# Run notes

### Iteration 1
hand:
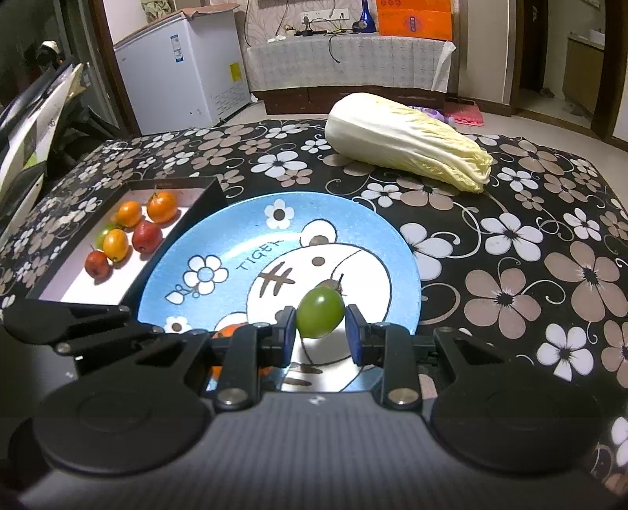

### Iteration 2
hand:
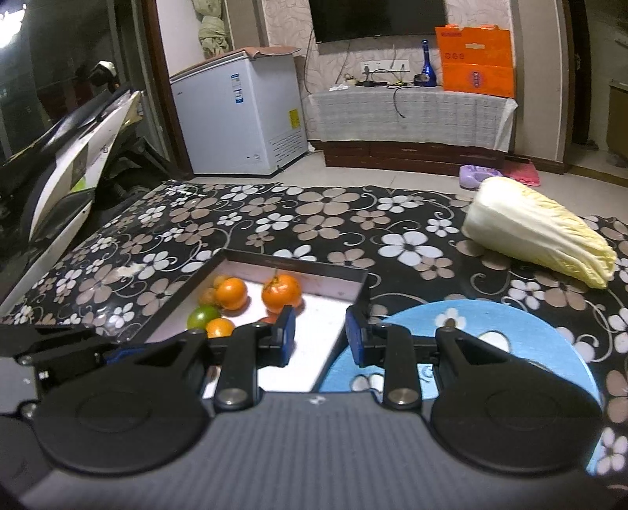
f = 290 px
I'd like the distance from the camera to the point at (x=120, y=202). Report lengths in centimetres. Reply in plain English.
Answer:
Seen from the camera, the point at (x=120, y=202) lies at a depth of 107.4 cm.
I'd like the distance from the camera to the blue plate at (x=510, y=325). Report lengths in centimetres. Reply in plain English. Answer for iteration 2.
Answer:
The blue plate at (x=510, y=325) appears at a camera distance of 19.2 cm.
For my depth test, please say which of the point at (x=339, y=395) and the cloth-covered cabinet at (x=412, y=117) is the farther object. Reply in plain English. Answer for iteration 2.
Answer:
Of the point at (x=339, y=395) and the cloth-covered cabinet at (x=412, y=117), the camera is farther from the cloth-covered cabinet at (x=412, y=117).
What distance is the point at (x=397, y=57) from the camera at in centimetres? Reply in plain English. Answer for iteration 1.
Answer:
Relative to the camera, the point at (x=397, y=57) sits at a depth of 132.0 cm.
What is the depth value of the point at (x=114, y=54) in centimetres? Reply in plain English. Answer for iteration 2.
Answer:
Looking through the camera, the point at (x=114, y=54) is about 146.1 cm away.
